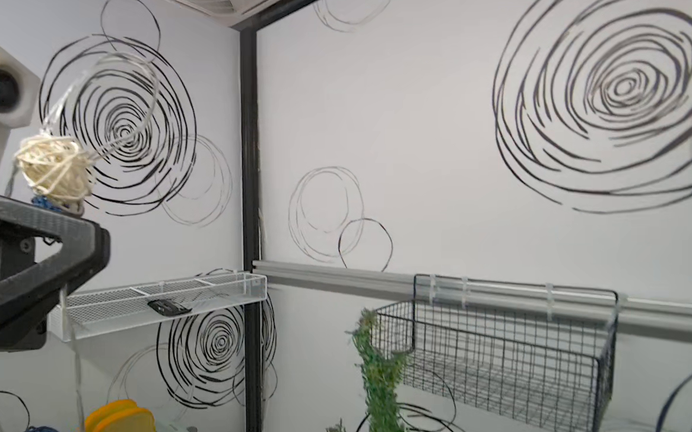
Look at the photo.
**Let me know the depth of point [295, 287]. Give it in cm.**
Somewhere near 93.2 centimeters.

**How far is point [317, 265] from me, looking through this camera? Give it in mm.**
893 millimeters, roughly.

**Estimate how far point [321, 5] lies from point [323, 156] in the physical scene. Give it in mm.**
Around 281 millimeters, point to point.

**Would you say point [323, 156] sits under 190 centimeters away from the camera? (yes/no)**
Yes.

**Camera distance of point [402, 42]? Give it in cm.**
Point [402, 42] sits about 77.1 centimeters away.

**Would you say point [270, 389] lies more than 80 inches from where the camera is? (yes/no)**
No.

